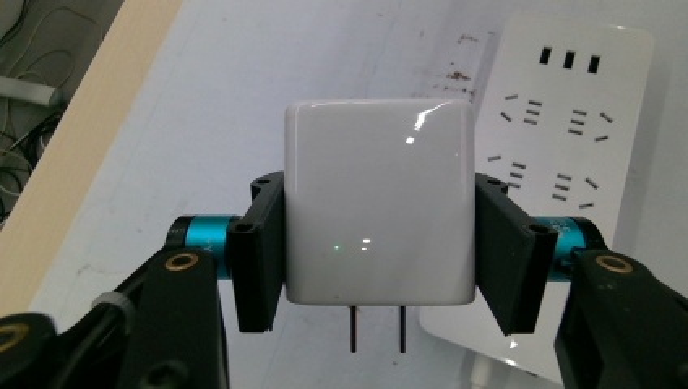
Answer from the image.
**Question:** Could a parallel gripper set to 2 cm close around the white square plug adapter located at (378, 198)?
**Answer:** no

